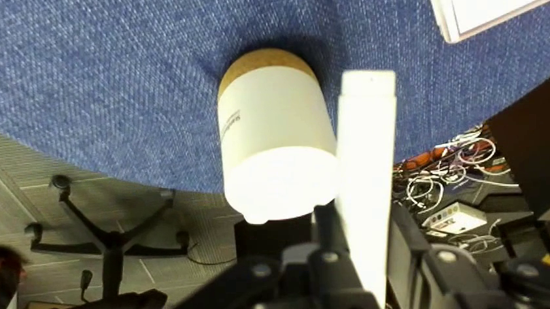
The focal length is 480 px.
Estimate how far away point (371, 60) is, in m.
0.399
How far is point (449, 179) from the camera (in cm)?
202.9
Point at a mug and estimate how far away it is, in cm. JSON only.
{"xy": [274, 121], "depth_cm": 32.4}
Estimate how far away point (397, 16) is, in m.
0.366
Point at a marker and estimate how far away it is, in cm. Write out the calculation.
Position in the image: (365, 136)
Edges: (337, 190), (390, 192)
Span in the image = √((390 - 337)² + (192 - 190)²) = 53 px
Actual span ≈ 1.6 cm
Depth = focal length · actual span / span in the image = 480 · 1.6 / 53 = 14.5 cm
